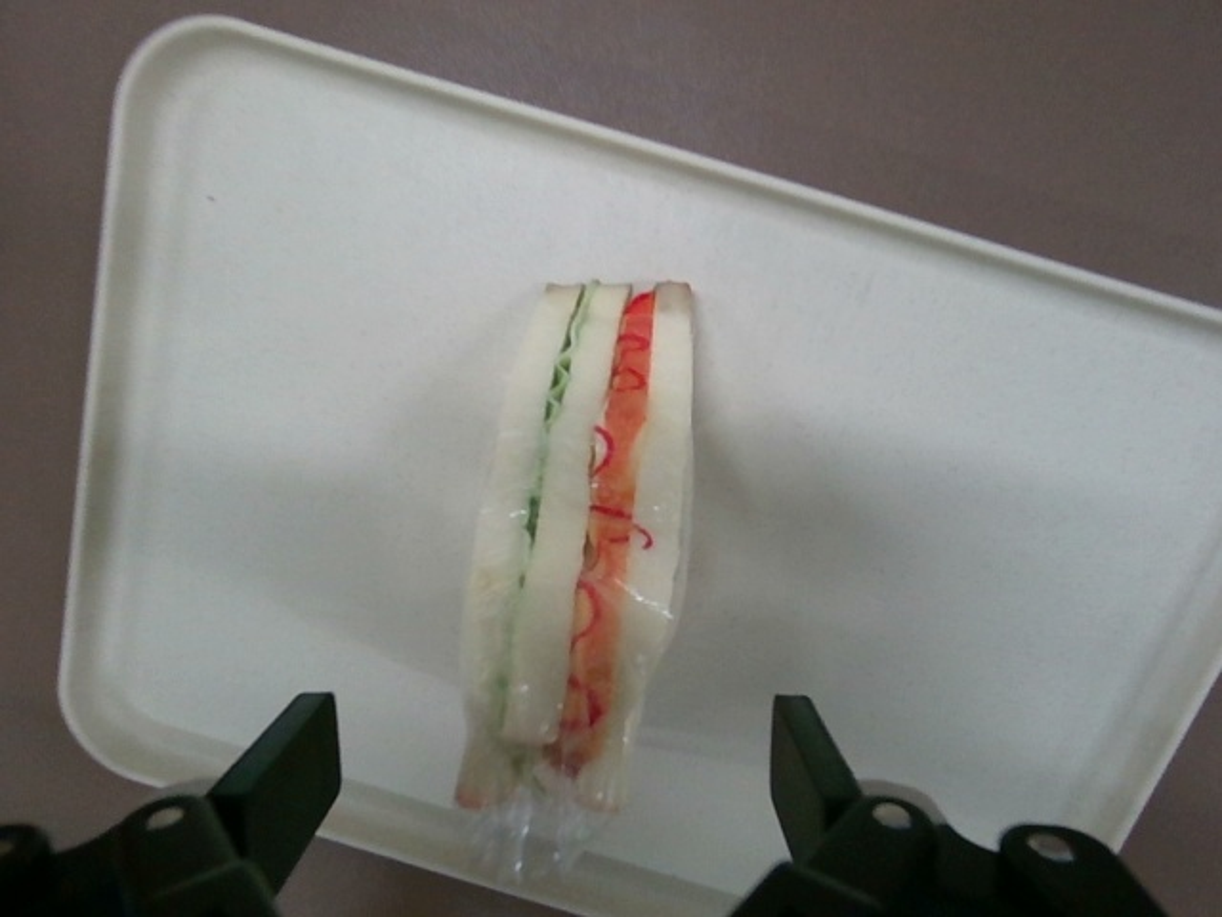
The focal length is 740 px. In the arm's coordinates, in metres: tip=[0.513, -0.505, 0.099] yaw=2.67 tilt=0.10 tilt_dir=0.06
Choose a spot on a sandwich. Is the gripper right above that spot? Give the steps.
Sandwich: pixel (583, 554)
Spot straight below the gripper: (561, 705)
Gap right in the picture ≈ 0.002 m
Gap up in the picture ≈ 0.028 m
Picture right, in the arm's axes = (cos(yaw), sin(yaw)) = (cos(2.67), sin(2.67)) = (-0.891, 0.454)
Picture up, in the arm's axes = (-sin(yaw), cos(yaw)) = (-0.454, -0.891)
Move = gap right × picture right + gap up × picture up = 0.002 × (-0.891, 0.454) + 0.028 × (-0.454, -0.891) = (-0.014, -0.024) m
New position = tip + move = (0.513, -0.505) + (-0.014, -0.024) = (0.499, -0.529) m
Length of the move = √((-0.014)² + (-0.024)²) = 0.028 m
Lined up (within 0.02 m)? 0.028 ≥ 0.02, so no
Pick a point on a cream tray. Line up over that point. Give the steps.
Cream tray: pixel (289, 383)
Spot straight below the gripper: (561, 705)
Gap right in the picture ≈ -0.105 m
Gap up in the picture ≈ 0.062 m
Picture right, in the arm's axes = (cos(yaw), sin(yaw)) = (cos(2.67), sin(2.67)) = (-0.891, 0.454)
Picture up, in the arm's axes = (-sin(yaw), cos(yaw)) = (-0.454, -0.891)
Move = gap right × picture right + gap up × picture up = -0.105 × (-0.891, 0.454) + 0.062 × (-0.454, -0.891) = (0.065, -0.103) m
New position = tip + move = (0.513, -0.505) + (0.065, -0.103) = (0.578, -0.608) m
Length of the move = √(0.065² + (-0.103)²) = 0.122 m
Lined up before moving (within 0.02 m)? 0.122 ≥ 0.02, so no
